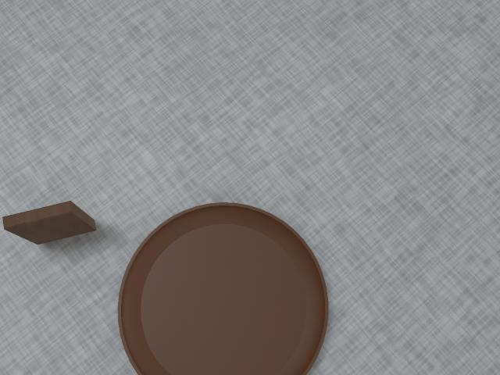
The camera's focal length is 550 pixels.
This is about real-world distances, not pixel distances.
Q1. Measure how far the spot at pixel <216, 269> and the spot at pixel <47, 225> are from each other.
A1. 11.2cm

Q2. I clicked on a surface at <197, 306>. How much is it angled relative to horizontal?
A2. 0°

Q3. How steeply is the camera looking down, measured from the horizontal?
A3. 75°

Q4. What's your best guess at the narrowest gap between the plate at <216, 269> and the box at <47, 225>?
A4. 3.3cm

